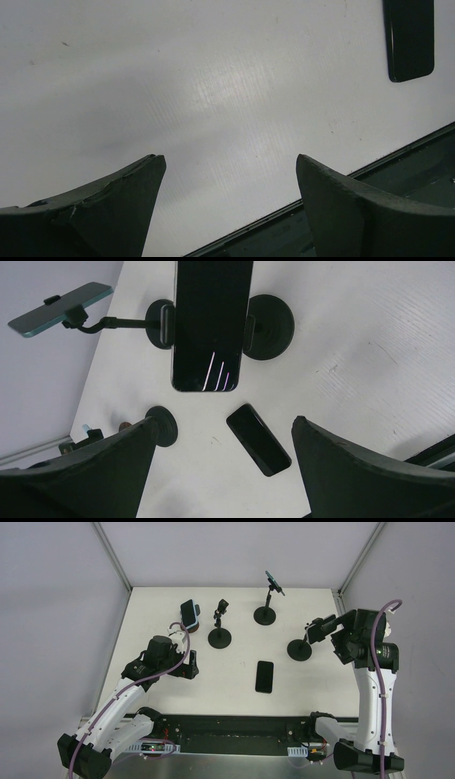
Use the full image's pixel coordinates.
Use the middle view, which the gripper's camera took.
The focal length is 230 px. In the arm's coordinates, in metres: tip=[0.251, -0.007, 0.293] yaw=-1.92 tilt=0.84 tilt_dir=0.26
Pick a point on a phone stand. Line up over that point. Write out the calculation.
Phone stand: pixel (271, 327)
Going straight down, the gripper lands at: (319, 370)
Error right in the image ~ -0.081 m
Error up in the image ~ 0.068 m
Image right, in the arm's axes = (cos(yaw), sin(yaw)) = (cos(-1.92), sin(-1.92)) = (-0.342, -0.940)
Image up, in the arm's axes = (-sin(yaw), cos(yaw)) = (0.940, -0.342)
Move = error right * image right + error up * image up = -0.081 * (-0.342, -0.940) + 0.068 * (0.940, -0.342) = (0.092, 0.053) m
Target = tip + move = (0.251, -0.007) + (0.092, 0.053) = (0.343, 0.046) m
Length of the move = sqrt(0.092**2 + 0.053**2) = 0.106 m
Lined up before the move (within 0.02 m)? 0.106 >= 0.02, so no
